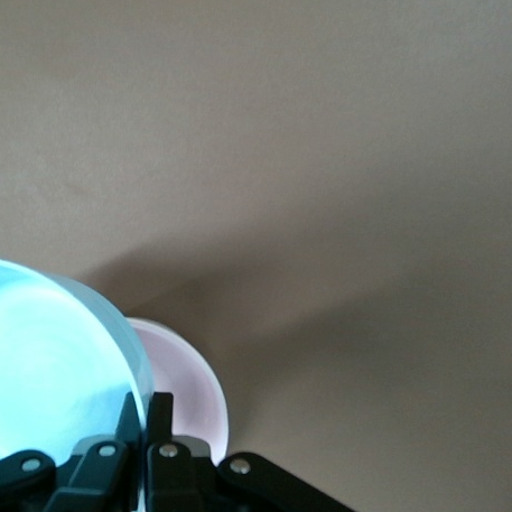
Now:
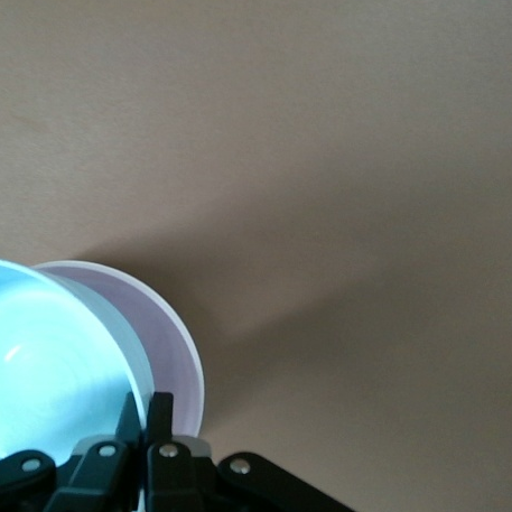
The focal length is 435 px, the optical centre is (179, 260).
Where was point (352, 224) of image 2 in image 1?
[358, 280]
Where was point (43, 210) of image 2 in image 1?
[87, 262]
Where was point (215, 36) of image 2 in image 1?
[239, 116]
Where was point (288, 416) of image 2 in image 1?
[297, 448]
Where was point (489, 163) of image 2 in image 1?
[485, 228]
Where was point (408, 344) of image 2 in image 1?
[408, 388]
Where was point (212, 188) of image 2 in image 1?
[233, 247]
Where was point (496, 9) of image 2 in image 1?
[491, 94]
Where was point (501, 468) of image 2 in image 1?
[497, 506]
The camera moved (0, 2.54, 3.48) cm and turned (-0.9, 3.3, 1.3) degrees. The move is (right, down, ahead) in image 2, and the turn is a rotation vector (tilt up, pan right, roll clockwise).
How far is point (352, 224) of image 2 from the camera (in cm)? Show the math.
Match in image 1: (358, 280)
Lens distortion: small
With the camera's turn undone = (358, 280) rotated by (0.9, -3.3, -1.3) degrees = (330, 269)
Disparity in y = 269 - 224 = 45 px
Pixels from centre = 269 - 260 = 9 px
Depth = (focal length * move down - pixels from centre * move ahead) / disparity = (435 * 2.54 - 9 * 3.48) / 45 = (1104.9 - 31.32) / 45 = 1073.58 / 45 = 23.9 cm
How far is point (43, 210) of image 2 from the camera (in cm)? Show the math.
Match in image 1: (87, 262)
Lens distortion: small
With the camera's turn undone = (87, 262) rotated by (0.9, -3.3, -1.3) degrees = (60, 258)
Disparity in y = 258 - 210 = 48 px
Pixels from centre = 258 - 260 = -2 px
Depth = (focal length * move down - pixels from centre * move ahead) / disparity = (435 * 2.54 - (-2) * 3.48) / 48 = (1104.9 - (-6.96)) / 48 = 1111.86 / 48 = 23.2 cm
